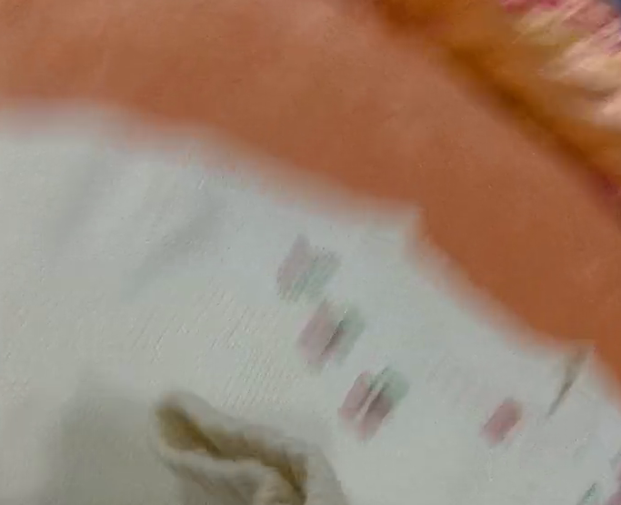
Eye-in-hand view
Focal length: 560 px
Depth check: is the point at (609, 253) in front of the point at (58, 469) from the camera's point of view? Answer yes or no.
no
The point at (453, 441) or the point at (355, 166): which one is nearer the camera? Answer in a sentence.
That's the point at (453, 441).
depth of the point at (351, 343)
Tell me briefly.
Roughly 24.5 cm from the viewpoint.
Estimate the distance between the camera and the point at (262, 13). Tell me briefly.
49.1 cm or so.
So how far away from us is the point at (518, 216) in this picture? Tell me briefly.
Around 46.4 cm.
The point at (351, 343) to the point at (262, 13), how far? Tell me briefly.
About 36.8 cm.
Estimate the real-world distance between the point at (609, 253) and the point at (518, 216). Tell me briefly.
roughly 15.9 cm
